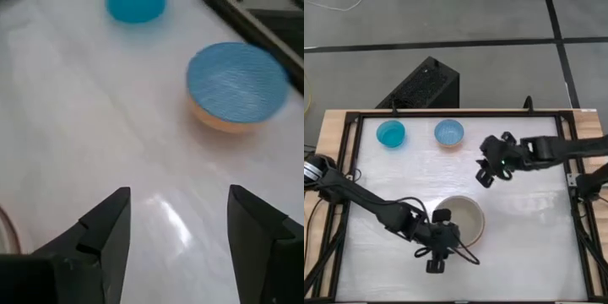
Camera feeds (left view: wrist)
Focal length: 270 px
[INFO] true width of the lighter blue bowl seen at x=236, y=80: 4.5 inches.
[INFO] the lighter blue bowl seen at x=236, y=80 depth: 12.8 inches.
